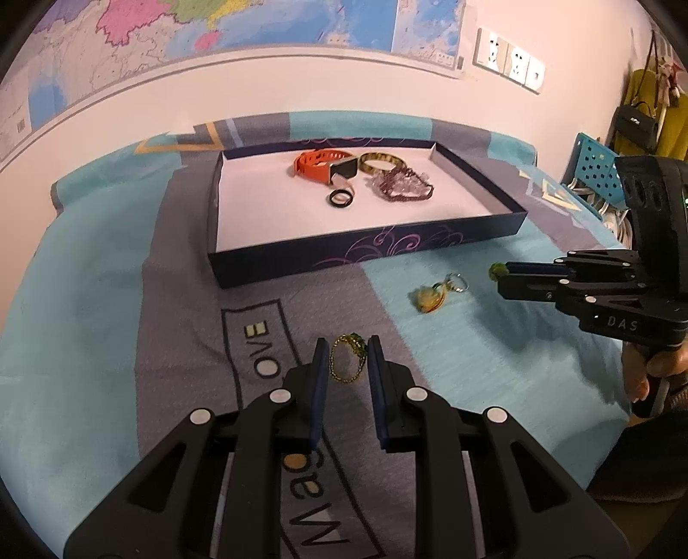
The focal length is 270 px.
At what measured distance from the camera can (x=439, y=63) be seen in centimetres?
33.1

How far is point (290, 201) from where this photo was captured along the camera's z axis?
9.38 inches

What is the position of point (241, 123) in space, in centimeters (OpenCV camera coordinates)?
(-15.0, -22.1, 31.0)

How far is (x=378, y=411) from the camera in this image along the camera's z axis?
0.253 ft

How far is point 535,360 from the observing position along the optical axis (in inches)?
5.81

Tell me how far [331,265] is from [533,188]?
0.413m

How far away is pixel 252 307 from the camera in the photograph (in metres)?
0.159

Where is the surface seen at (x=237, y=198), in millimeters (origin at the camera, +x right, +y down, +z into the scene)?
(-108, -78, 237)

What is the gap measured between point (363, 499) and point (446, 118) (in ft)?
1.831

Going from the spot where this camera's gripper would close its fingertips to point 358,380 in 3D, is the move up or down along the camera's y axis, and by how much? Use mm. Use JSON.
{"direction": "down", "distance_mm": 21}

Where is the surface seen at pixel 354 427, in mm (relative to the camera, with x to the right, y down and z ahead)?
(4, 75, 117)

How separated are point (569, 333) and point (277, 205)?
289 millimetres

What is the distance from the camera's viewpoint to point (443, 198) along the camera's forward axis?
27.5 centimetres

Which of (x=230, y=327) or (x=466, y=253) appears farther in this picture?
(x=466, y=253)

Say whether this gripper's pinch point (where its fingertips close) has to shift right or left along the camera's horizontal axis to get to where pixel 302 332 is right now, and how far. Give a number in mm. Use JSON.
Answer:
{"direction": "left", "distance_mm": 26}

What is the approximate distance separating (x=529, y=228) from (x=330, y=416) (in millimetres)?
304

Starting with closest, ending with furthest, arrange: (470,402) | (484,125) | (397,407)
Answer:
(397,407) → (470,402) → (484,125)

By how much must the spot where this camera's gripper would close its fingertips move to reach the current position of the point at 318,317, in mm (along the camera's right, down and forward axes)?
(-17, -10, 29)

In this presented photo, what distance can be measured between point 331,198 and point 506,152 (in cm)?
51.4

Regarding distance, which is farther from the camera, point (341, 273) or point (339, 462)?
point (341, 273)

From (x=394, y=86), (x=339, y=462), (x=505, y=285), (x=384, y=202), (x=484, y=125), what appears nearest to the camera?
(x=339, y=462)

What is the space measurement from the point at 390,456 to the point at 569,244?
0.343 metres

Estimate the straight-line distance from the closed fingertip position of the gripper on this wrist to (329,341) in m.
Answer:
0.022

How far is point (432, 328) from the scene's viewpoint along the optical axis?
16.2 cm

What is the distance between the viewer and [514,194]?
32.3cm

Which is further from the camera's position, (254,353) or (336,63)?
(336,63)

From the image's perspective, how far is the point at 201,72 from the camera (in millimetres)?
241
